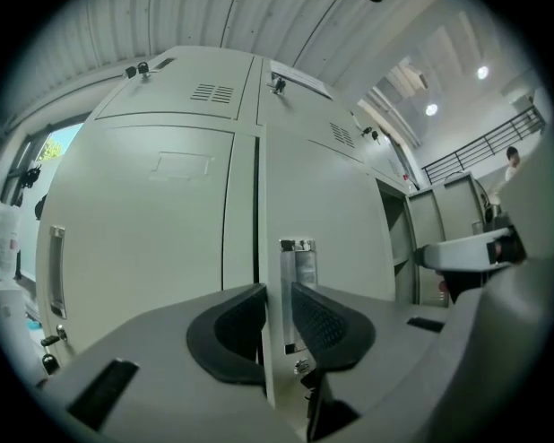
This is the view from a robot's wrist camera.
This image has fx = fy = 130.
### Compute the depth of the point at 292,151 in camera coordinates.
7.1 inches

### What's the length of the vector from the point at 292,151 to the point at 311,138?
3.0 inches

### What's the z-distance of the point at 298,192 from the camera?
6.0 inches

### How far into the scene is the point at 351,156, counting from the camera?
10.3 inches

### Please report the distance between the lens and the point at 193,228.
4.6 inches

### Estimate depth: the point at 381,217.
9.7 inches

### distance camera the point at 311,138
8.7 inches

### depth from camera for the point at 206,273
4.4 inches

